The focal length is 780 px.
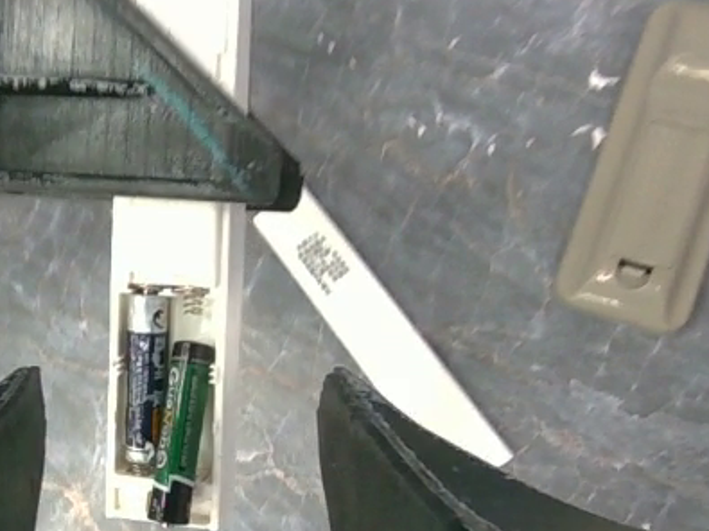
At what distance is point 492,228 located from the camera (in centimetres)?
35.5

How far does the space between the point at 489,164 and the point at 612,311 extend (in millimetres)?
82

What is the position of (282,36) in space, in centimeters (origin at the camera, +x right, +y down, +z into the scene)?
(-3.6, -11.2, 38.4)

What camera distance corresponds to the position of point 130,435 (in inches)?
7.12

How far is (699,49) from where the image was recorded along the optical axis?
0.337 metres

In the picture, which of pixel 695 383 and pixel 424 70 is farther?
pixel 424 70

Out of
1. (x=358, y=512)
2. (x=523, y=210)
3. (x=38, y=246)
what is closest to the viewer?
(x=358, y=512)

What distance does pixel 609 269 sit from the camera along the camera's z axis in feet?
1.065

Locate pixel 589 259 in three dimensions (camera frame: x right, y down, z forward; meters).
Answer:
(0.089, -0.002, 0.328)

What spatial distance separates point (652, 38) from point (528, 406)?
0.156m

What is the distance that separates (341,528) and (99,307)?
0.275m

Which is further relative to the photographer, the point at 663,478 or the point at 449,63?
the point at 449,63

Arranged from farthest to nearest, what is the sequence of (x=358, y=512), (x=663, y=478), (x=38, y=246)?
(x=38, y=246)
(x=663, y=478)
(x=358, y=512)

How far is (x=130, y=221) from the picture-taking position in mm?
179

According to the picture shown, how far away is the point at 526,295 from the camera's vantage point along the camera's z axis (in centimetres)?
34.8

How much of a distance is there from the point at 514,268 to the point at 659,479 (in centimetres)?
9.9

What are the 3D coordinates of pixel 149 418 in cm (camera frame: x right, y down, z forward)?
(-4.9, 3.7, 18.0)

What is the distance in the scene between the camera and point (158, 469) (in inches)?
7.07

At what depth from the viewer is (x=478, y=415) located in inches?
13.33

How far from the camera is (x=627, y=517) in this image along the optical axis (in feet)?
1.075

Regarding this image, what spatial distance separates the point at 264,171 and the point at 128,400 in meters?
0.065

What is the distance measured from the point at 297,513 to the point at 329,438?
0.219 m
